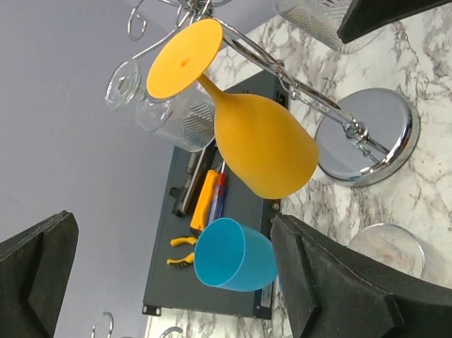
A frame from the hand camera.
How far in the gripper's pointing direction does the blue cup lie beyond the fingertips? [metres] No need to be exact. Number only.

0.15

Looking down from my wrist, is the blue cup off to my left? True or false?

False

